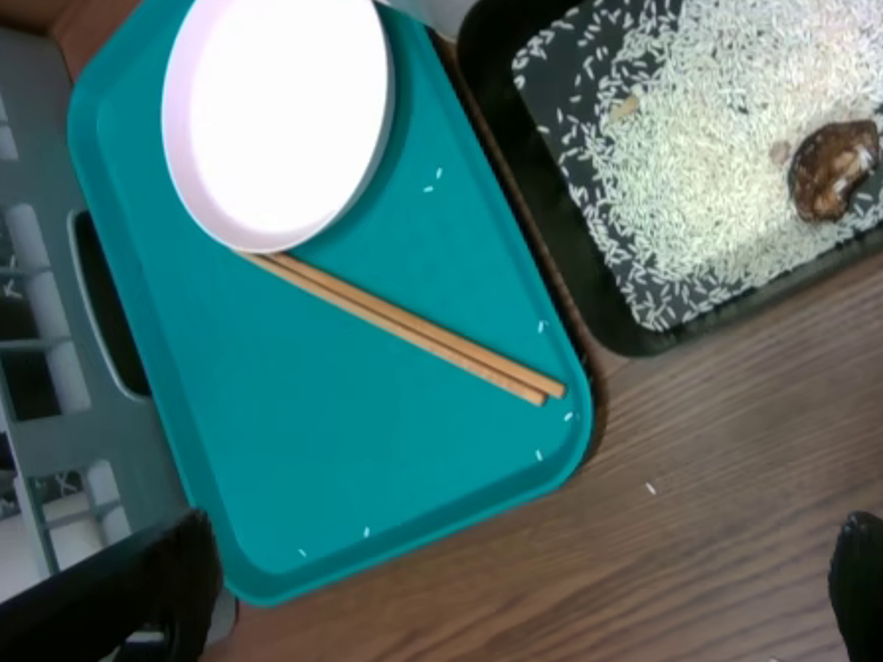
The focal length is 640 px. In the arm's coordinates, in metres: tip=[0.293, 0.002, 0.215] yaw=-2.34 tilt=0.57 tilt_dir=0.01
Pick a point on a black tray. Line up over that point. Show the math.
Black tray: pixel (502, 32)
Where the gripper would land: (722, 371)
Offset right in the image ≈ -0.108 m
Offset up in the image ≈ 0.167 m
Image right, in the arm's axes = (cos(yaw), sin(yaw)) = (cos(-2.34), sin(-2.34)) = (-0.696, -0.718)
Image up, in the arm's axes = (-sin(yaw), cos(yaw)) = (0.718, -0.696)
Move = offset right × image right + offset up × image up = -0.108 × (-0.696, -0.718) + 0.167 × (0.718, -0.696) = (0.195, -0.039) m
New position = tip + move = (0.293, 0.002) + (0.195, -0.039) = (0.488, -0.037) m
Distance to move = √(0.195² + (-0.039)²) = 0.199 m
Lined up before the move (within 0.02 m)? 0.199 ≥ 0.02, so no
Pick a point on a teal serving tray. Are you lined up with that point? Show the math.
Teal serving tray: pixel (354, 449)
Where the gripper would land: (722, 371)
Offset right in the image ≈ -0.215 m
Offset up in the image ≈ -0.061 m
Image right, in the arm's axes = (cos(yaw), sin(yaw)) = (cos(-2.34), sin(-2.34)) = (-0.696, -0.718)
Image up, in the arm's axes = (-sin(yaw), cos(yaw)) = (0.718, -0.696)
Move = offset right × image right + offset up × image up = -0.215 × (-0.696, -0.718) + (-0.061) × (0.718, -0.696) = (0.106, 0.197) m
New position = tip + move = (0.293, 0.002) + (0.106, 0.197) = (0.399, 0.199) m
Distance to move = √(0.106² + 0.197²) = 0.224 m
Lined up (within 0.02 m)? 0.224 ≥ 0.02, so no
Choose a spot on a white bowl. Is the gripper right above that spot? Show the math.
White bowl: pixel (279, 95)
Where the gripper would land: (722, 371)
Offset right in the image ≈ -0.273 m
Offset up in the image ≈ 0.159 m
Image right, in the arm's axes = (cos(yaw), sin(yaw)) = (cos(-2.34), sin(-2.34)) = (-0.696, -0.718)
Image up, in the arm's axes = (-sin(yaw), cos(yaw)) = (0.718, -0.696)
Move = offset right × image right + offset up × image up = -0.273 × (-0.696, -0.718) + 0.159 × (0.718, -0.696) = (0.304, 0.085) m
New position = tip + move = (0.293, 0.002) + (0.304, 0.085) = (0.597, 0.087) m
Distance to move = √(0.304² + 0.085²) = 0.316 m
Lined up (within 0.02 m)? 0.316 ≥ 0.02, so no
